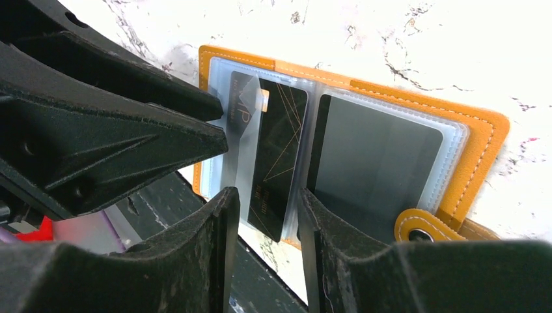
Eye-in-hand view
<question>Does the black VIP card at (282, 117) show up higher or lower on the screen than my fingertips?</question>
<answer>higher</answer>
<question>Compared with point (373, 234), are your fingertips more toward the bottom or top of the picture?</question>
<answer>top</answer>
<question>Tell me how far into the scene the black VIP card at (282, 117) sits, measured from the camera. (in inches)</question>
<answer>5.5 inches</answer>
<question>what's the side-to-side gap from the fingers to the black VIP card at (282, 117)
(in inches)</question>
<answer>0.3 inches right</answer>
